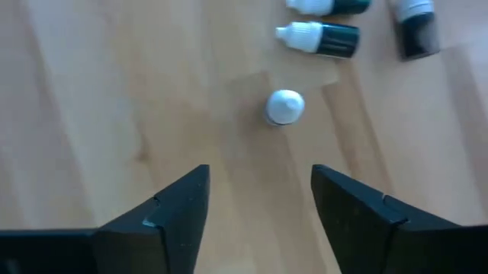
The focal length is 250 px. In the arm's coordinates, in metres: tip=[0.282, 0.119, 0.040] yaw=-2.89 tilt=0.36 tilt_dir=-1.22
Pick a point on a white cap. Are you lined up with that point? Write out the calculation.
White cap: at (300, 34)
Spot straight below the gripper: (262, 165)
Gap right in the picture ≈ 0.022 m
Gap up in the picture ≈ 0.078 m
Picture right, in the arm's axes = (cos(yaw), sin(yaw)) = (cos(-2.89), sin(-2.89)) = (-0.969, -0.249)
Picture up, in the arm's axes = (-sin(yaw), cos(yaw)) = (0.249, -0.969)
Move = gap right × picture right + gap up × picture up = 0.022 × (-0.969, -0.249) + 0.078 × (0.249, -0.969) = (-0.002, -0.081) m
Goal = tip + move = (0.282, 0.119) + (-0.002, -0.081) = (0.280, 0.038) m
Distance to move = √((-0.002)² + (-0.081)²) = 0.081 m
Lined up (within 0.02 m)? 0.081 ≥ 0.02, so no
